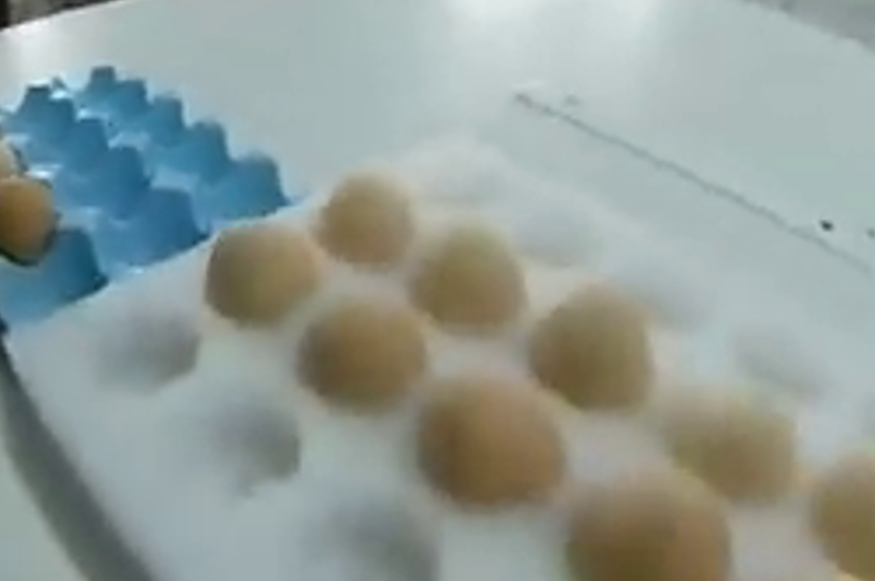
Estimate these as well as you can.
Input: For a 0.078 m opening, is the tan egg at pixel [488, 446] narrow enough?
Output: Yes.
